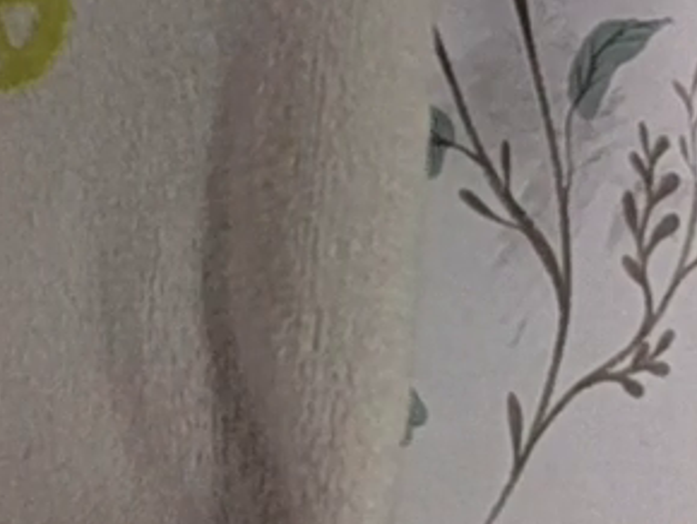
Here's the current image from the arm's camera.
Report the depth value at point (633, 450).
132 millimetres.
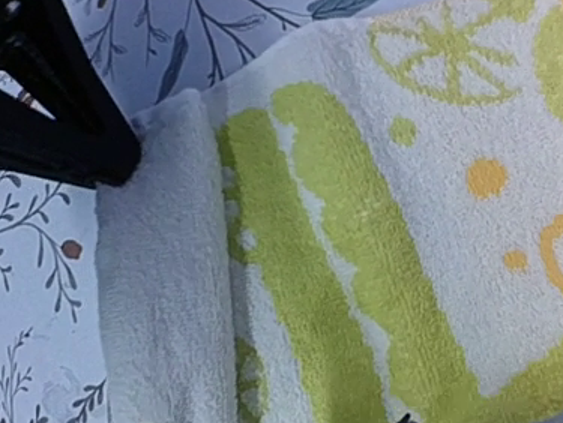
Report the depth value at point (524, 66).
130 millimetres.
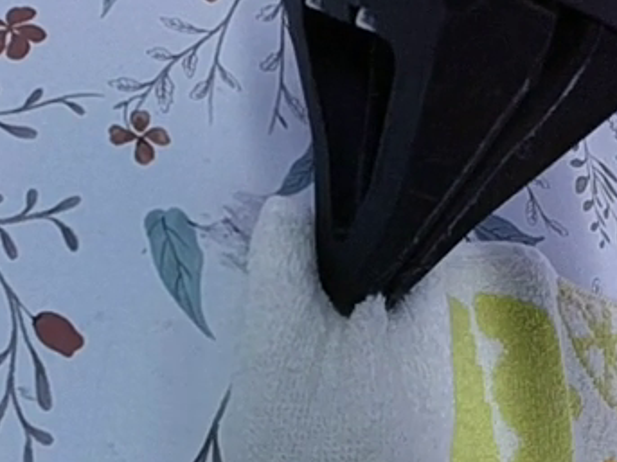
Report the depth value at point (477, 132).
95 millimetres.
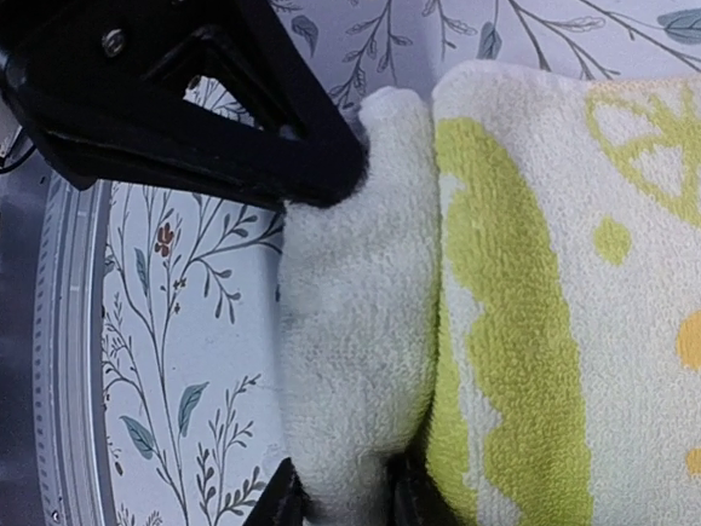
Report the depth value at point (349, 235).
88 millimetres.
